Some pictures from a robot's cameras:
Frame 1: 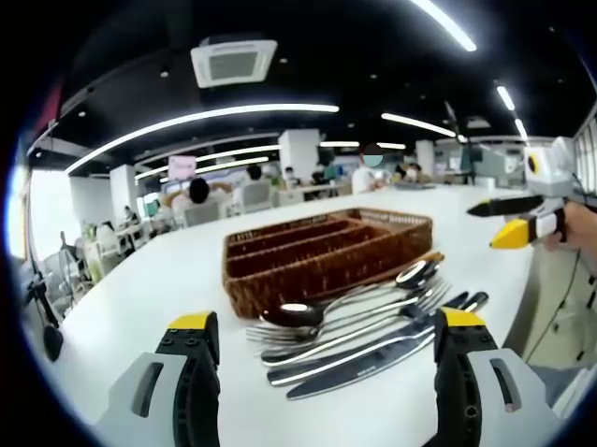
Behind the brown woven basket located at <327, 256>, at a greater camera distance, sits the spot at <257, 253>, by 6 centimetres.
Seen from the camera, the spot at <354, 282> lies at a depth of 24 centimetres.
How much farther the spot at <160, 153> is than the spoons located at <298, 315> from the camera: 376 centimetres.
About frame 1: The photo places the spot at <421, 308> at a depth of 16 centimetres.
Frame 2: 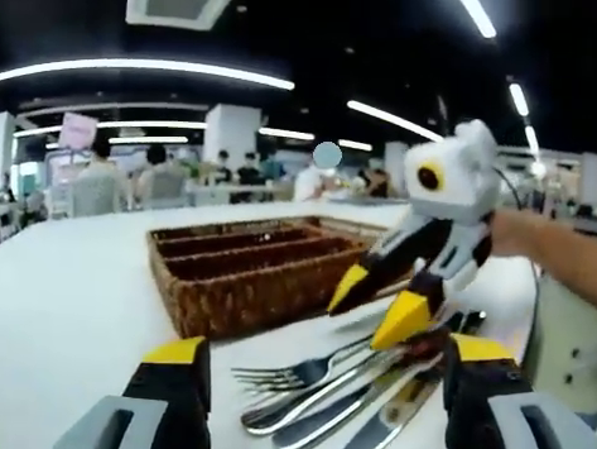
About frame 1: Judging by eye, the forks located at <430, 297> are 17 centimetres from the camera.
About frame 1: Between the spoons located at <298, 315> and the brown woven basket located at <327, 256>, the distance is 8 centimetres.
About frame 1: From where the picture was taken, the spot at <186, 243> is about 63 centimetres away.
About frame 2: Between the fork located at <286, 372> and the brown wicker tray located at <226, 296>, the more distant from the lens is the brown wicker tray.
